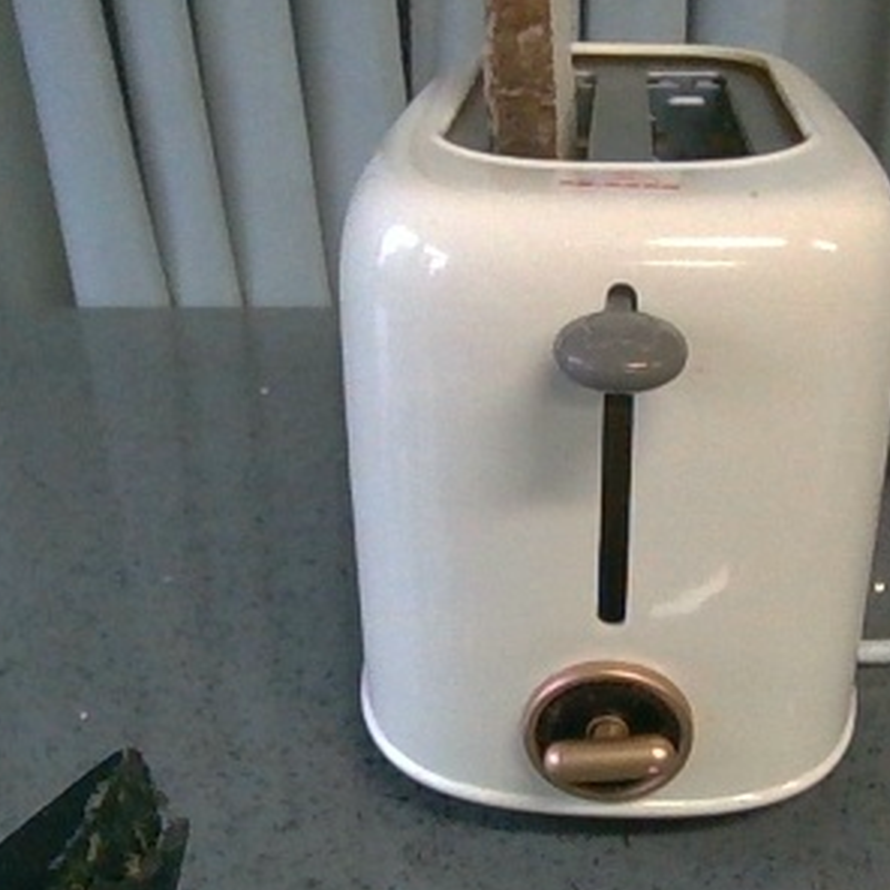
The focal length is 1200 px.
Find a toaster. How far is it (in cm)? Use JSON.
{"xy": [620, 356], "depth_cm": 21.5}
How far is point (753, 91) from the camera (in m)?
0.34
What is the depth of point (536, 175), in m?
0.25
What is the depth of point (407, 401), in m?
0.25
